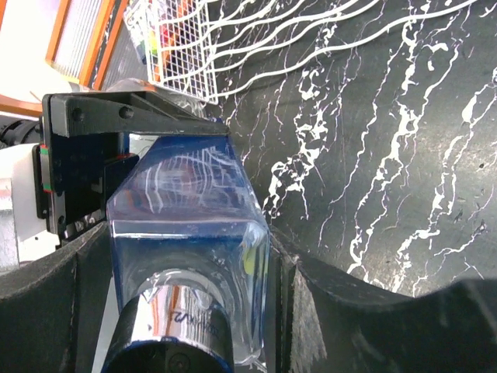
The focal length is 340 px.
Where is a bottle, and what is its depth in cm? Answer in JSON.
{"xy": [190, 233], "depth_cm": 11.5}
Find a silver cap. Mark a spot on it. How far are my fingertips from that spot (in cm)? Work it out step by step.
Where the fingertips would meet: at (186, 230), depth ≈ 14.9 cm
Silver cap: at (172, 332), depth ≈ 9.1 cm
Ahead = object depth - fingertip depth = 9.1 - 14.9 = -5.8 cm
Right of the fingertips ≈ -0.1 cm
Down from the fingertips ≈ 2.1 cm
Straight-line distance = sqrt(ahead^2 + right^2 + down^2) = sqrt((-5.8)^2 + (-0.1)^2 + 2.1^2) = 6.2 cm
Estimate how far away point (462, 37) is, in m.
0.36
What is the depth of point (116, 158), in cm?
23.6
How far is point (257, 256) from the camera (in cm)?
12.0
